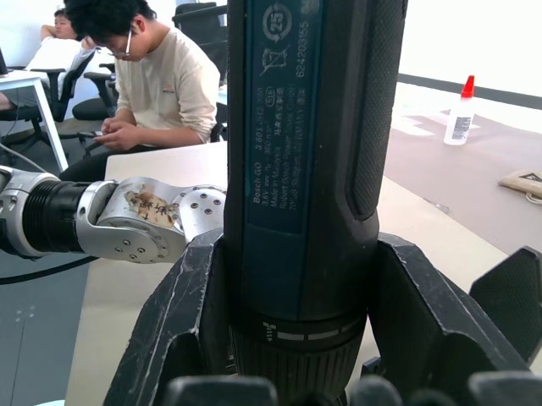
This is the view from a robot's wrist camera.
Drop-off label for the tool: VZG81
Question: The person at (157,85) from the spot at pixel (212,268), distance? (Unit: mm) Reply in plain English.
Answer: The real-world distance between the person at (157,85) and the spot at pixel (212,268) is approximately 1205 millimeters.

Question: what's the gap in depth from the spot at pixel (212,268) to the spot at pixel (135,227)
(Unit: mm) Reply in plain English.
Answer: Relative to the spot at pixel (212,268), the spot at pixel (135,227) is further back by 173 millimeters.

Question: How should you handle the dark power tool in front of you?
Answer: Grip its body firmly but without crushing it, and avoid pressing any switch by accident.

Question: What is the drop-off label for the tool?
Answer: The tool's drop-off label is VZG81.

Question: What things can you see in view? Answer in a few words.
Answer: Electric screwdriver, gripper, robot arm, people, table, chairs, red-capped bottle.

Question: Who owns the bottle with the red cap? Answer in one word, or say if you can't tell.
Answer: Unknown.

